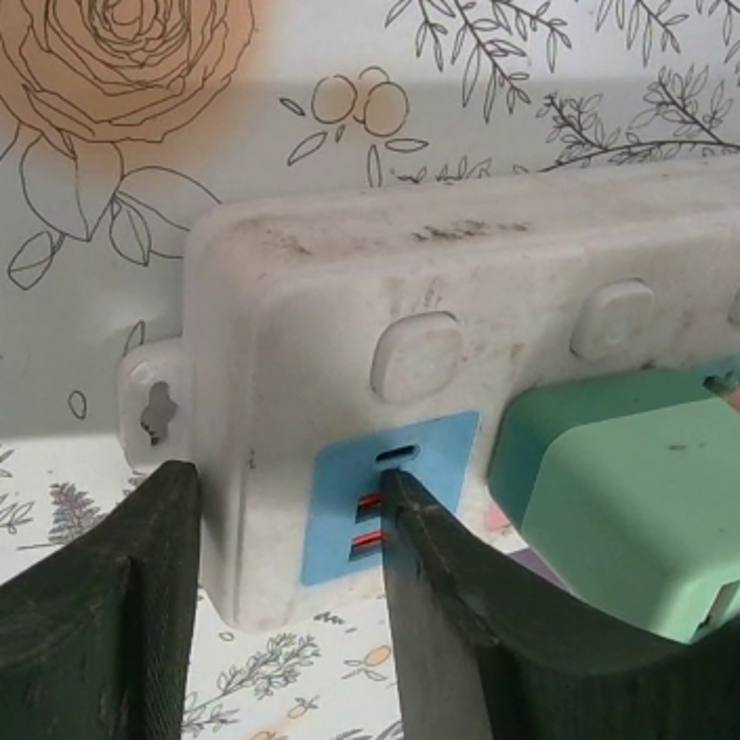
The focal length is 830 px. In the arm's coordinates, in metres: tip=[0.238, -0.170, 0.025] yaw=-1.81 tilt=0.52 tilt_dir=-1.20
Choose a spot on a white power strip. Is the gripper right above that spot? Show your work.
White power strip: pixel (375, 314)
Going straight down, the gripper lands at: (287, 481)
Gap right in the picture ~ 0.009 m
Gap up in the picture ~ 0.037 m
Picture right, in the arm's axes = (cos(yaw), sin(yaw)) = (cos(-1.81), sin(-1.81)) = (-0.237, -0.972)
Picture up, in the arm's axes = (-sin(yaw), cos(yaw)) = (0.972, -0.237)
Move = gap right * picture right + gap up * picture up = 0.009 * (-0.237, -0.972) + 0.037 * (0.972, -0.237) = (0.034, -0.018) m
New position = tip + move = (0.238, -0.170) + (0.034, -0.018) = (0.272, -0.188) m
Distance to move = sqrt(0.034**2 + (-0.018)**2) = 0.038 m
Lined up (within 0.02 m)? 0.038 >= 0.02, so no
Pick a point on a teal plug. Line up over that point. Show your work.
Teal plug: pixel (663, 507)
Going straight down, the gripper lands at: (287, 481)
Gap right in the picture ~ 0.044 m
Gap up in the picture ~ 0.011 m, ignoring height (the point only appears below the landing spot because of the viewpoint)
Picture right, in the arm's axes = (cos(yaw), sin(yaw)) = (cos(-1.81), sin(-1.81)) = (-0.237, -0.972)
Picture up, in the arm's axes = (-sin(yaw), cos(yaw)) = (0.972, -0.237)
Move = gap right * picture right + gap up * picture up = 0.044 * (-0.237, -0.972) + 0.011 * (0.972, -0.237) = (0.000, -0.045) m
New position = tip + move = (0.238, -0.170) + (0.000, -0.045) = (0.238, -0.215) m
Distance to move = sqrt(0.000**2 + (-0.045)**2) = 0.045 m
Lined up already (within 0.02 m)? 0.045 >= 0.02, so no
